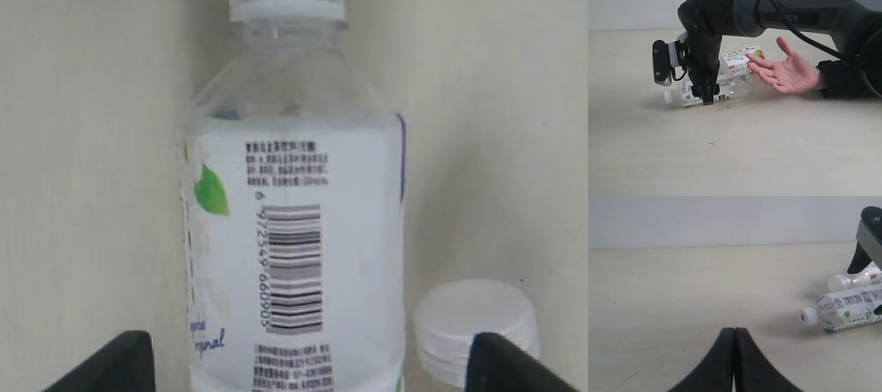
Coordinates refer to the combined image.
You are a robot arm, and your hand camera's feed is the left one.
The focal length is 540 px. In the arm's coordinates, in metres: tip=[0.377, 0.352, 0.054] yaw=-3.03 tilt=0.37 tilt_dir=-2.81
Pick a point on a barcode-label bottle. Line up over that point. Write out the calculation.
Barcode-label bottle: at (290, 309)
Spot straight below the gripper: (296, 346)
Gap right in the picture: about -0.001 m
Gap up in the picture: about 0.008 m
Picture right, in the arm's axes = (cos(yaw), sin(yaw)) = (cos(-3.03), sin(-3.03)) = (-0.994, -0.111)
Picture up, in the arm's axes = (-sin(yaw), cos(yaw)) = (0.111, -0.994)
Move = gap right * picture right + gap up * picture up = -0.001 * (-0.994, -0.111) + 0.008 * (0.111, -0.994) = (0.002, -0.008) m
New position = tip + move = (0.377, 0.352) + (0.002, -0.008) = (0.379, 0.344) m
Length of the move = sqrt(0.002^2 + (-0.008)^2) = 0.008 m
Already lined up (within 0.02 m)? 0.008 < 0.02, so yes
